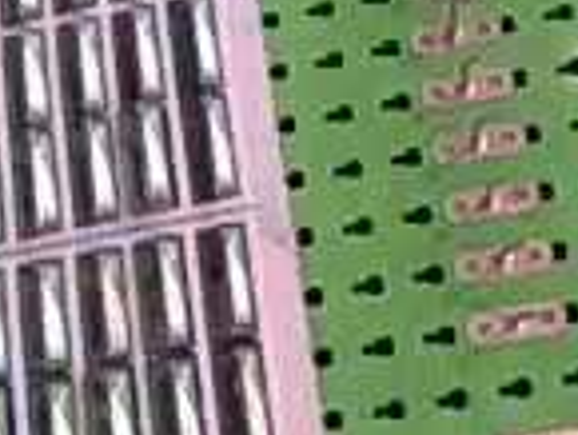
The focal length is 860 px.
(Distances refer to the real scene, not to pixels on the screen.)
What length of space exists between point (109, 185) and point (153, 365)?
125 millimetres

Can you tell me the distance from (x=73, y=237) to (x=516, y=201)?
1.126 ft

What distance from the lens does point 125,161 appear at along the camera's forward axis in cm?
59.4

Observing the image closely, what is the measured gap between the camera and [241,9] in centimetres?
67.6

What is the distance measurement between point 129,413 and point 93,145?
0.597ft

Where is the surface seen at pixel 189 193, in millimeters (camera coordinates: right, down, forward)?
(-65, -16, 582)

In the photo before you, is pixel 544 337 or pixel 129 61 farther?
pixel 544 337

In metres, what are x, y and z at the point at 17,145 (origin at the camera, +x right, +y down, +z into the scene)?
(-0.188, -0.050, 0.614)

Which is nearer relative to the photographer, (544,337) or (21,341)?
(21,341)

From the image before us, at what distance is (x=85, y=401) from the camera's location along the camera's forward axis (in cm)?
56.4

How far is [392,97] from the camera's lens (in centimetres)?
72.8

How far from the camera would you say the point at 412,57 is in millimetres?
731

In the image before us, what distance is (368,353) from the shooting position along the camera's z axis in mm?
703

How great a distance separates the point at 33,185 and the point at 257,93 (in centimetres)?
17.9

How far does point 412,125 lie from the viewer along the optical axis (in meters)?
0.72

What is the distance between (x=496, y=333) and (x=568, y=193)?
0.13m

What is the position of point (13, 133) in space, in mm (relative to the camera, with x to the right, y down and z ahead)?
(-191, -59, 616)

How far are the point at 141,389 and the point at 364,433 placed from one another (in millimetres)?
204

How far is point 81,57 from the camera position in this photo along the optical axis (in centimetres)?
61.8

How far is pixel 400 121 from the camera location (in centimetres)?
72.2
